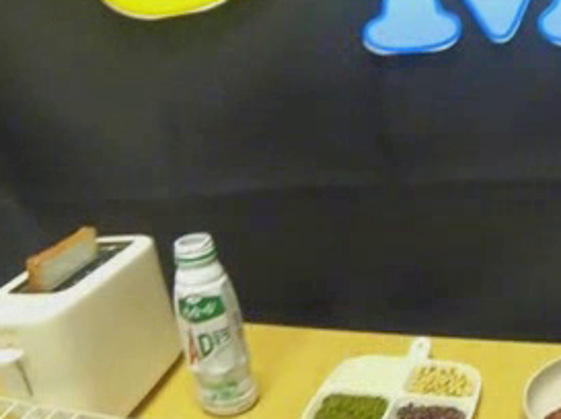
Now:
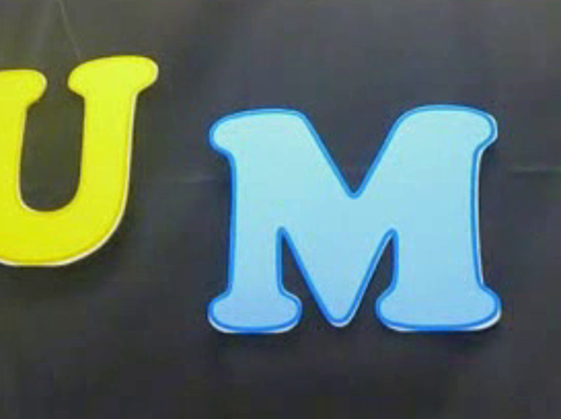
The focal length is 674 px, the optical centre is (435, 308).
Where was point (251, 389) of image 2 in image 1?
[410, 111]
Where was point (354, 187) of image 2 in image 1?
out of view
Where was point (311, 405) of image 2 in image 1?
[472, 126]
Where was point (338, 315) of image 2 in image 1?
[499, 31]
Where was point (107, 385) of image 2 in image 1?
[261, 127]
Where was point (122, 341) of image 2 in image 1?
[275, 82]
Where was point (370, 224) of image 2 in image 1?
out of view
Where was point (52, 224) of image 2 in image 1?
out of view
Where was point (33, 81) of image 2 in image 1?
out of view
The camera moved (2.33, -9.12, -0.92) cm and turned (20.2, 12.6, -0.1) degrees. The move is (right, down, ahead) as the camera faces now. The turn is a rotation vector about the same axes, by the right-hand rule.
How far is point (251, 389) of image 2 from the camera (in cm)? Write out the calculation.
In image 1: (410, 111)
Lens distortion: too large to triangulate
Estimated depth ≈ 78.6 cm
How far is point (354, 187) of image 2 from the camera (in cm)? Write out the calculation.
In image 1: out of view, so can't triangulate
Estimated depth ≈ 77.8 cm
